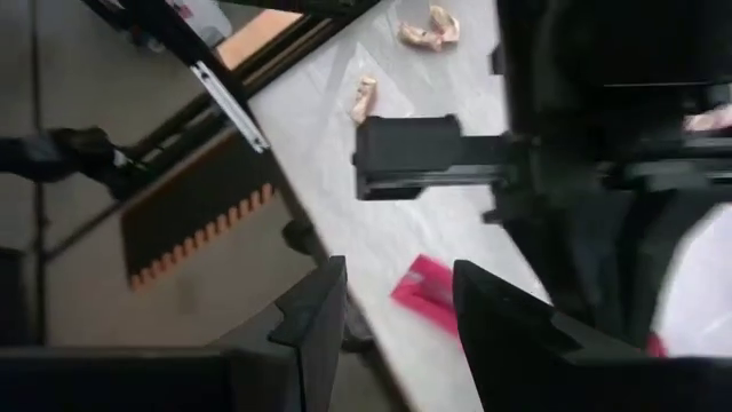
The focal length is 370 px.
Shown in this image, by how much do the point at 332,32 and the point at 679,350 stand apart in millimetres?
601

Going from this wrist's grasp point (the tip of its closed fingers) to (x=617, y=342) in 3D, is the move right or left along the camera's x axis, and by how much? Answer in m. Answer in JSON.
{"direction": "right", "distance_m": 0.032}

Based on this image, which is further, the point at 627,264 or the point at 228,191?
the point at 228,191

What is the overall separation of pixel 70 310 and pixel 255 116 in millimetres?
1907

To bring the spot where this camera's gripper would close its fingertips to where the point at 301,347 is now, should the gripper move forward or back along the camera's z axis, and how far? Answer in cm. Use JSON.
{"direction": "back", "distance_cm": 5.0}

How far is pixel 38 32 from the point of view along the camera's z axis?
3.262m

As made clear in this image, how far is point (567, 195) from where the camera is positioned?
0.411ft

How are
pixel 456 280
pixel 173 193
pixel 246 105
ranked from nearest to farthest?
pixel 456 280 → pixel 246 105 → pixel 173 193

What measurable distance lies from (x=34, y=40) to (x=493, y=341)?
455.1 cm

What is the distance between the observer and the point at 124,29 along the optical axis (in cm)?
236.4

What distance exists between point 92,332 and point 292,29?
1833 millimetres

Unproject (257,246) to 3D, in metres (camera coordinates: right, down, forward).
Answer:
(-0.467, 0.164, 1.587)

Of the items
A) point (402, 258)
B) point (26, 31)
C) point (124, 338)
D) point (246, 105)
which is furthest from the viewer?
point (26, 31)

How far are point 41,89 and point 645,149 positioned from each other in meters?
3.854

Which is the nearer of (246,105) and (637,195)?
(637,195)

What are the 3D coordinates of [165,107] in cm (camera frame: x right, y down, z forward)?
(-119.5, -59.9, 218.6)

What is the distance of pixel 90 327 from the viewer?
1743mm

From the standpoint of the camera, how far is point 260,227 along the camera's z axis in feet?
5.323

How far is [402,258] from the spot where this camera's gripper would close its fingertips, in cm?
32.1

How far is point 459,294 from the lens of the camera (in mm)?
100

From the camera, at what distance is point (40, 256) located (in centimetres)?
209.2

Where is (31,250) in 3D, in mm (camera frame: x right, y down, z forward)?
(-1952, 243, 2140)

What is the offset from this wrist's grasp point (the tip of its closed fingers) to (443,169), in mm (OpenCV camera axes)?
(14, -31, 11)

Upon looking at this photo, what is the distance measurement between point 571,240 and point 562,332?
0.245 ft

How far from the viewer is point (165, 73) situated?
2.317 meters

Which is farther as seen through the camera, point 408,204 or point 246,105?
point 246,105

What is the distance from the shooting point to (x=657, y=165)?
13.0cm
